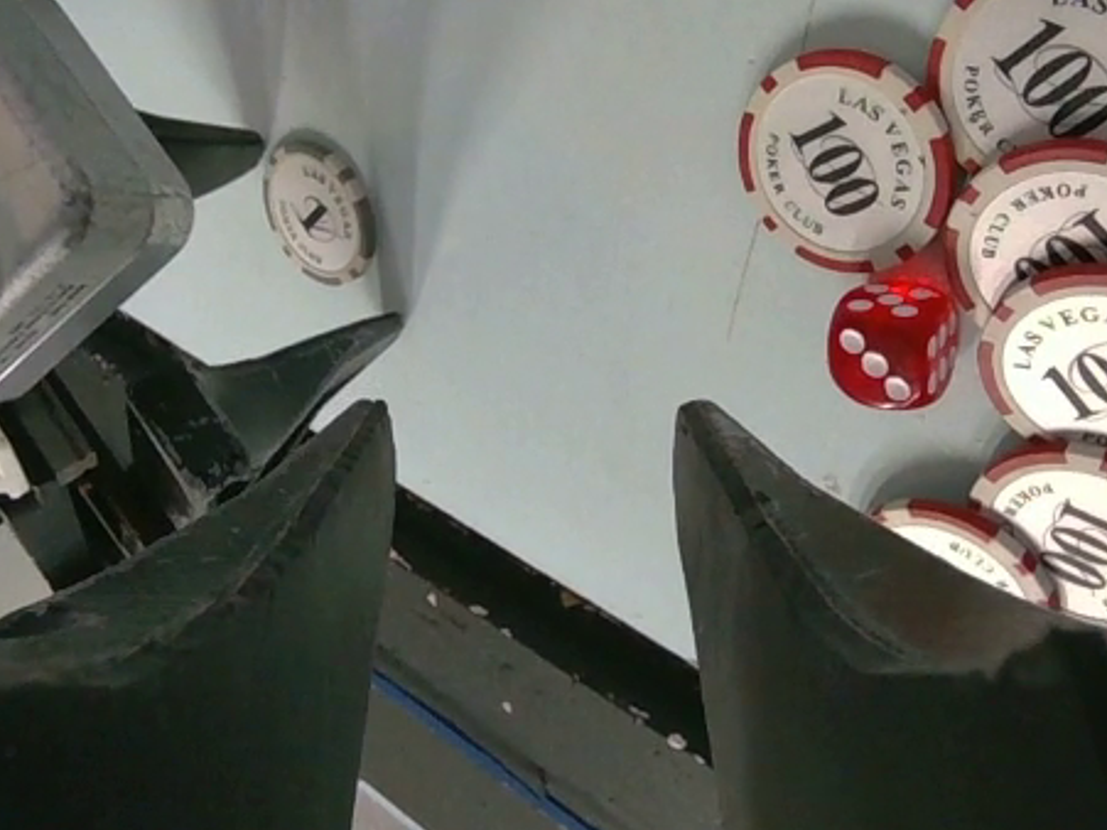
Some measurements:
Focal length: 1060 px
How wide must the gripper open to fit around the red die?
My estimate is 22 mm.
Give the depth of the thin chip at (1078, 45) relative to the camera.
That's 154 mm.
